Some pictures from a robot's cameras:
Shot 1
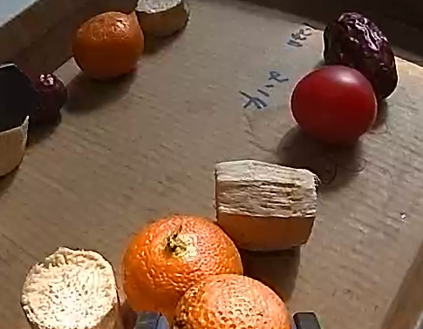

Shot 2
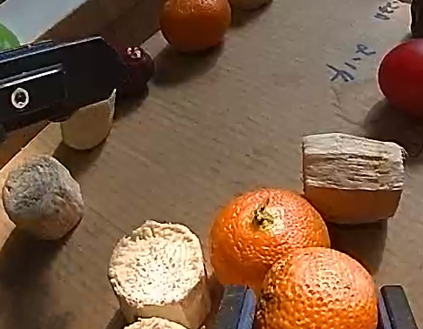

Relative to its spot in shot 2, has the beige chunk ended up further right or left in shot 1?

left

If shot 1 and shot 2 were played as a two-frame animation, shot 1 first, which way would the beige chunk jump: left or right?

right

